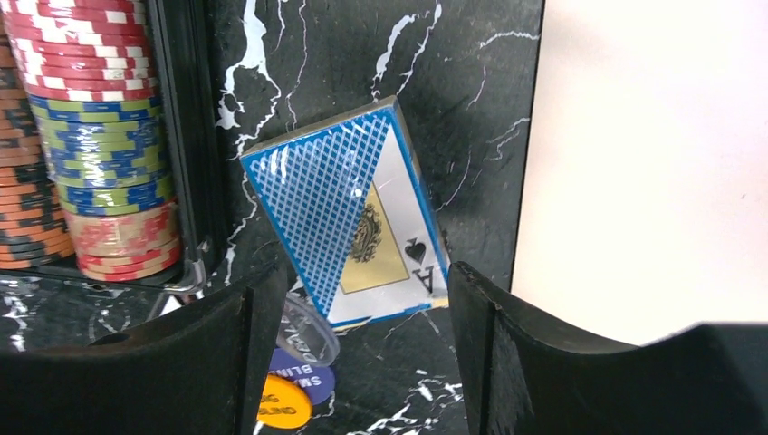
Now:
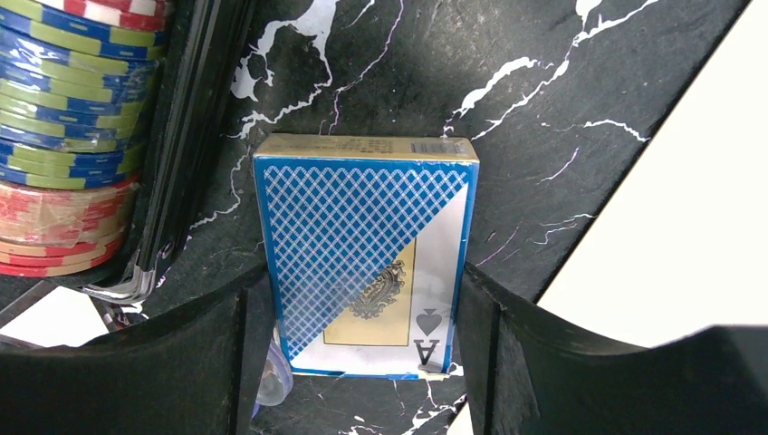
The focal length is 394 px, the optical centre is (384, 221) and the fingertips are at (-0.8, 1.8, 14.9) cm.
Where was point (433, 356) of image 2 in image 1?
[435, 282]
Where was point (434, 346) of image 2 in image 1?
[431, 273]
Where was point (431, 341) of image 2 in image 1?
[426, 268]
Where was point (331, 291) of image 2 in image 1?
[330, 246]
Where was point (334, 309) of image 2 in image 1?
[339, 261]
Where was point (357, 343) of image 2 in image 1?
[369, 286]
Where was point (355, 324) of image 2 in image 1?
[360, 270]
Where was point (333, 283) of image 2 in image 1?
[329, 238]
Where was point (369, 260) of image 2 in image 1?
[347, 211]
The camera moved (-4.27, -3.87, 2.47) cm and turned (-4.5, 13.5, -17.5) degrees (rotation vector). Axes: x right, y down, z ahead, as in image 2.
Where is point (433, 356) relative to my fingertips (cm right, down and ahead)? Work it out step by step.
Match in image 1: (435, 282)
Lens distortion: small
With the camera's turn undone = (435, 282) rotated by (4.5, -13.5, 17.5) degrees = (327, 249)
Disparity in y = 249 − 356 = -107 px
Pixels from centre = 249 − 221 = 28 px
Depth = (focal length × move down − pixels from centre × move ahead) ÷ disparity = (394 × (-3.87) − 28 × 2.47) ÷ (-107) = (-1524.78 − 69.16) ÷ (-107) = -1593.94 ÷ (-107) = 14.9 cm
Right of the camera = (x − centre x) × depth ÷ focal length = (433 − 384) × 14.9 ÷ 394 = 1.9 cm
Down from the camera = (y − centre y) × depth ÷ focal length = (356 − 221) × 14.9 ÷ 394 = 5.1 cm
Offset = (right, down, depth) − fingertips = (1.9, 5.1, 14.9) − (-0.8, 1.8, 14.9) = (2.7, 3.3, 0.0) cm
Would the fingertips close on that exact spot? no
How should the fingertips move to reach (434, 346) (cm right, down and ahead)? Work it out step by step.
Match in image 1: (431, 273)
Lens distortion: small
With the camera's turn undone = (431, 273) rotated by (4.5, -13.5, 17.5) degrees = (326, 240)
Disparity in x = 326 − 434 = -108 px
Pixels from centre = 326 − 384 = -58 px
Depth = (focal length × move right − pixels from centre × move ahead) ÷ disparity = (394 × (-4.27) − (-58) × 2.47) ÷ (-108) = (-1682.38 − (-143.26)) ÷ (-108) = -1539.12 ÷ (-108) = 14.3 cm
Right of the camera = (x − centre x) × depth ÷ focal length = (434 − 384) × 14.3 ÷ 394 = 1.8 cm
Down from the camera = (y − centre y) × depth ÷ focal length = (346 − 221) × 14.3 ÷ 394 = 4.5 cm
Offset = (right, down, depth) − fingertips = (1.8, 4.5, 14.3) − (-0.8, 1.8, 14.9) = (2.6, 2.7, -0.6) cm
Would the fingertips close on that exact spot? maybe
